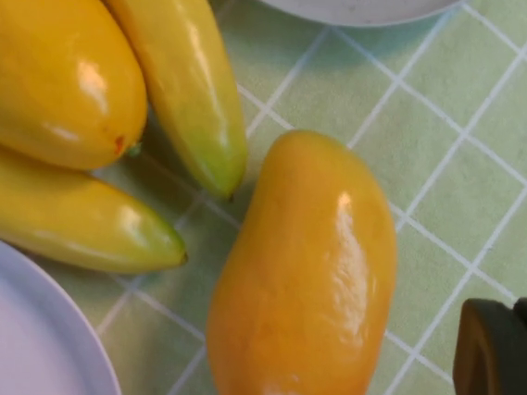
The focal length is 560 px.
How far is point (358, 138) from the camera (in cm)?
25.2
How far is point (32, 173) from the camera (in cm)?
20.6
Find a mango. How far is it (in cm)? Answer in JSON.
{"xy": [299, 308], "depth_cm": 18.4}
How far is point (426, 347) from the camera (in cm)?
25.4
